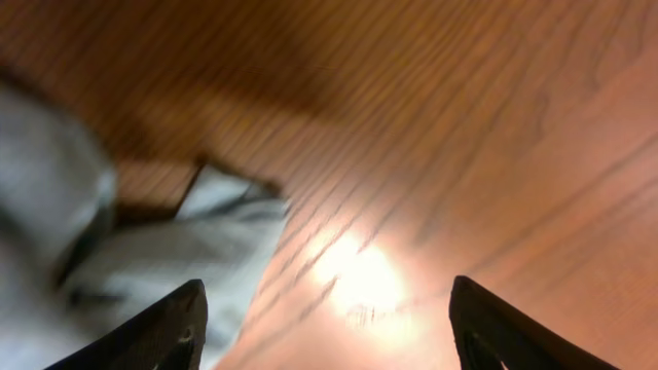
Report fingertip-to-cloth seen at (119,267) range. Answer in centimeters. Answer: 8.1 centimetres
